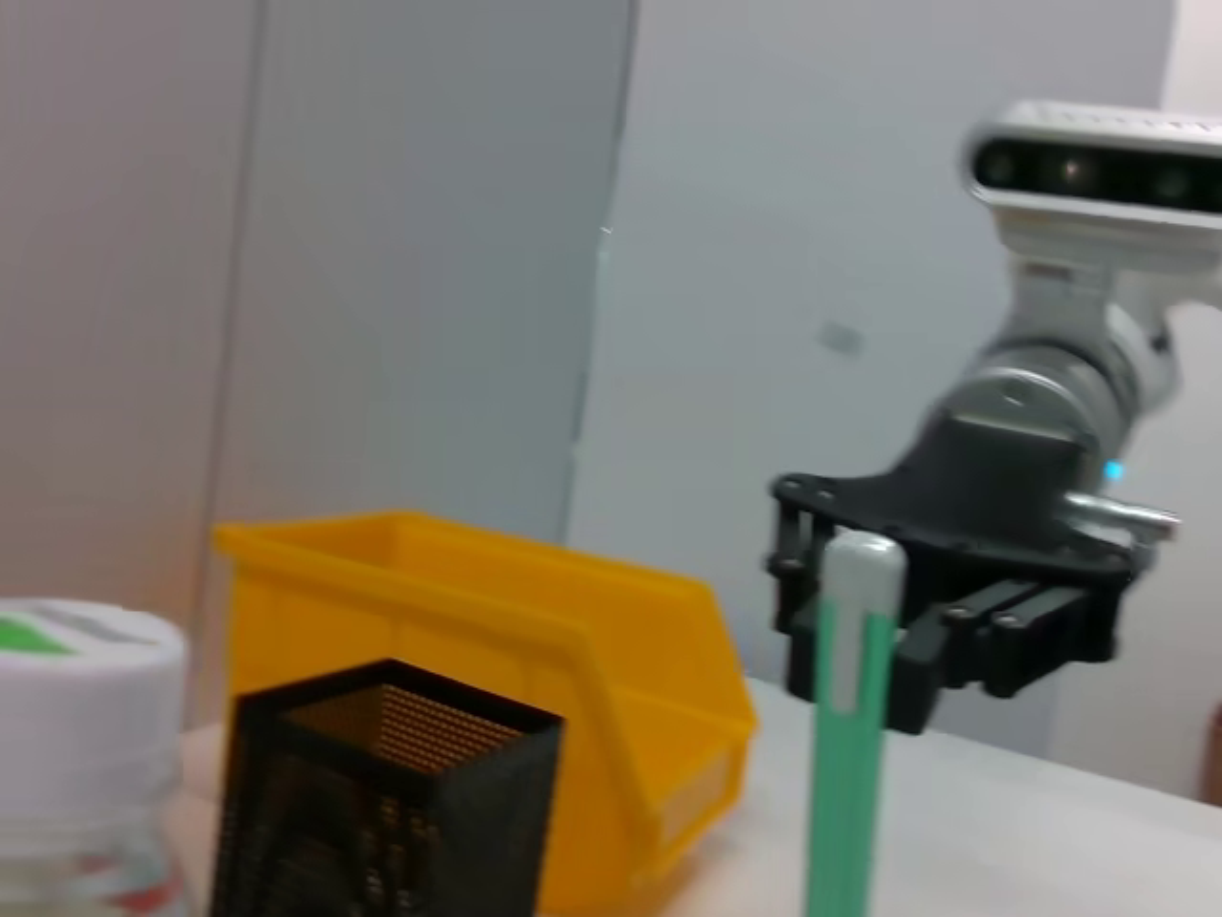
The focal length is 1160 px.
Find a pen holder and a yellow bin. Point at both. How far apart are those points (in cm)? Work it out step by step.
Pen holder: pixel (388, 784), depth ≈ 30.6 cm
Yellow bin: pixel (621, 648), depth ≈ 57.4 cm
Gap in the image plane ≈ 6.7 cm
Depth gap = 57.4 − 30.6 = 26.8 cm
Total distance = √(gap in the image plane² + depth gap²) = √(6.7² + 26.8²) = 27.6 cm
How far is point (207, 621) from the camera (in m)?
0.60
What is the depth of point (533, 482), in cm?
91.7
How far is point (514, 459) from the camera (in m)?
0.88
